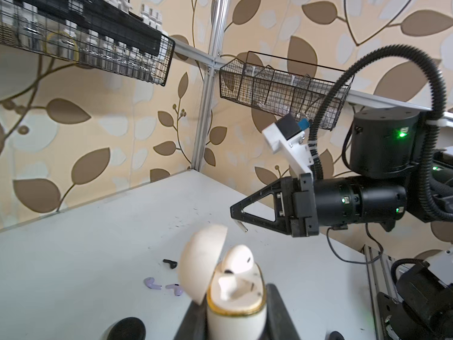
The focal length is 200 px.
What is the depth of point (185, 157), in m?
0.863
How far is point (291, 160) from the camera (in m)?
0.260
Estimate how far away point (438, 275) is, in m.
0.337
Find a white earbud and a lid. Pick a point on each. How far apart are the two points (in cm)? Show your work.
White earbud: pixel (239, 260), depth ≈ 8.4 cm
Lid: pixel (200, 254), depth ≈ 7.7 cm
Difference in the image plane ≈ 1.5 cm
Depth difference = 8.4 - 7.7 = 0.7 cm
Straight-line distance = sqrt(difference in the image plane^2 + depth difference^2) = sqrt(1.5^2 + 0.7^2) = 1.7 cm
